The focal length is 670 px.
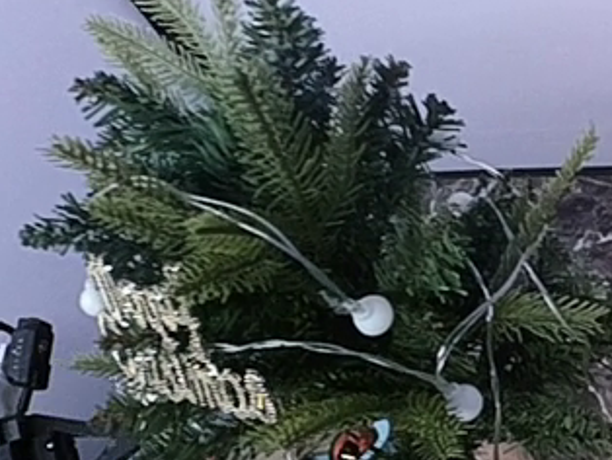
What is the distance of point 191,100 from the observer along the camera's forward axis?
0.250 m

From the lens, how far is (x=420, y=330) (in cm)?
24.8

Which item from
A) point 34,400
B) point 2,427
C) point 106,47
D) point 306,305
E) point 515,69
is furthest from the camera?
point 34,400

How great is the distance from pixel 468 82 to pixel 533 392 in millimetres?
487

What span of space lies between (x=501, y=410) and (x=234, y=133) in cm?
16.8

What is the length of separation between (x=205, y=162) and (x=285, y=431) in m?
0.111

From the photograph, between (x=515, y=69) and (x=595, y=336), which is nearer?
(x=595, y=336)

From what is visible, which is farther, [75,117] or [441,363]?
[75,117]

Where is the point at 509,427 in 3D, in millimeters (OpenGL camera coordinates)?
(94, -90, -289)

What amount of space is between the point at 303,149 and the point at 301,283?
50mm

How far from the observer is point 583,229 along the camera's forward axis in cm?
60.7

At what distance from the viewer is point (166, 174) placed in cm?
27.1

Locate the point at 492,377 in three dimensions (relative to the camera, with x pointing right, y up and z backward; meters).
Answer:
(0.080, -0.063, -0.275)

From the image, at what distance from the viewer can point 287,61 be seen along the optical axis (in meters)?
0.243

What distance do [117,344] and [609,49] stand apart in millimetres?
519

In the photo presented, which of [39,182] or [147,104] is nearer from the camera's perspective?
[147,104]

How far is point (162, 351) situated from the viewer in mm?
257

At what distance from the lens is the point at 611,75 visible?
59.1cm

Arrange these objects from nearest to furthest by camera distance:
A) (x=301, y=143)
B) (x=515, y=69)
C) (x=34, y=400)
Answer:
(x=301, y=143) → (x=515, y=69) → (x=34, y=400)

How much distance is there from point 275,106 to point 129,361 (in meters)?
0.129

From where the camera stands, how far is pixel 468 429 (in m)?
0.274

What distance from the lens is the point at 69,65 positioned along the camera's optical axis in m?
0.821

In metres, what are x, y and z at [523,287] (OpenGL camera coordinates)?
(0.092, -0.024, -0.273)
